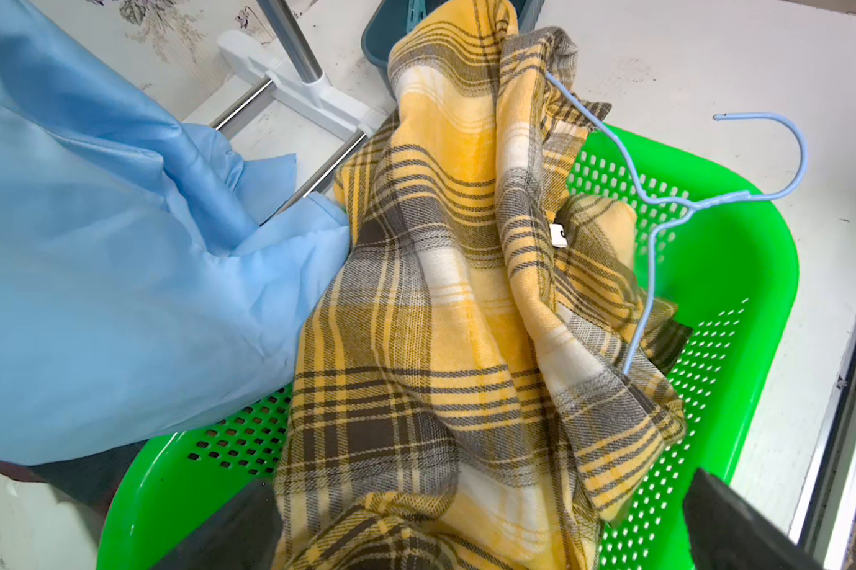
**Question:** In this picture, how far from the camera is the green basket seen at (728,258)? I need it in centimeters. No need to be exact.
**Answer:** About 26 cm

**Question:** Does reaching the green basket seen at (728,258) mean moving the hand left or right?
**Answer:** Right

